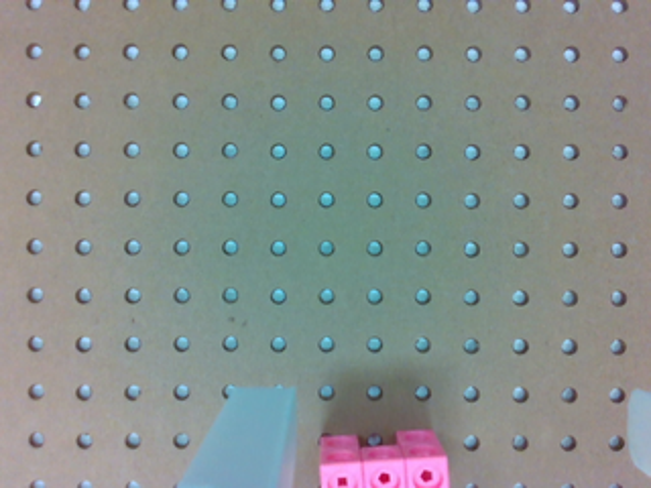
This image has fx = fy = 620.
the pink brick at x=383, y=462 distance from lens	285 mm
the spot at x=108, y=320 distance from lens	321 mm
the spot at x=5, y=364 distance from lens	322 mm
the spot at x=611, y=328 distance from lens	322 mm
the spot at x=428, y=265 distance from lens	321 mm
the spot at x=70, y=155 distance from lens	320 mm
